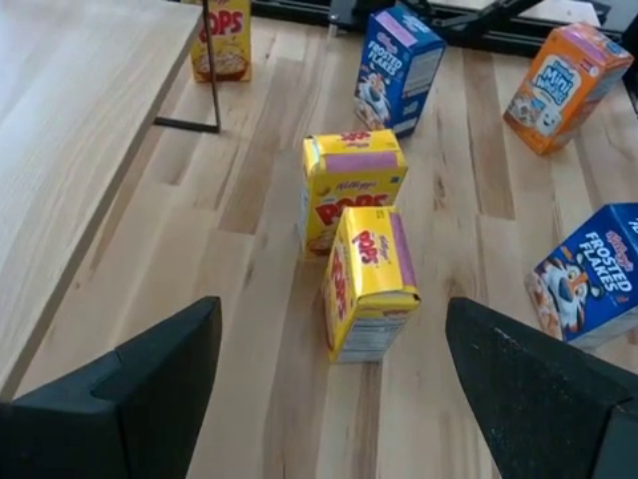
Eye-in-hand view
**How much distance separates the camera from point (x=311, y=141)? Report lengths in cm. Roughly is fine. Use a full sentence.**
Point (x=311, y=141) sits 33 centimetres from the camera.

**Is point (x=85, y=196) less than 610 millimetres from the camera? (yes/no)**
Yes

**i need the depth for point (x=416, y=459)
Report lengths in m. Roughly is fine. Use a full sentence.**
Measured from the camera, point (x=416, y=459) is 0.33 metres away.

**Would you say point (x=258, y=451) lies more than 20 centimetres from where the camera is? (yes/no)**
Yes

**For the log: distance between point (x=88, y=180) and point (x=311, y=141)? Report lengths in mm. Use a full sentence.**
Point (x=88, y=180) and point (x=311, y=141) sit about 157 millimetres from each other.

